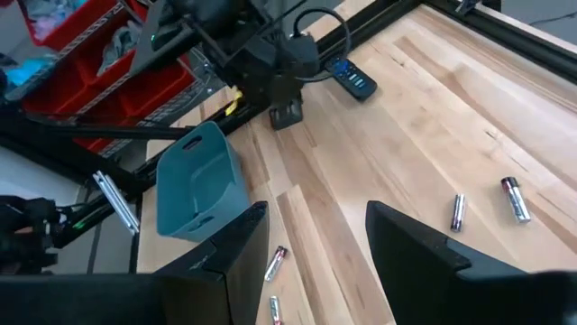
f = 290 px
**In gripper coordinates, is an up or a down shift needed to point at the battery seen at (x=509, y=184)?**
down

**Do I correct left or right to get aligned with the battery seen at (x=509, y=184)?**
right

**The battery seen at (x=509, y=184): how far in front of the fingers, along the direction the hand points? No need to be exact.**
0.20 m

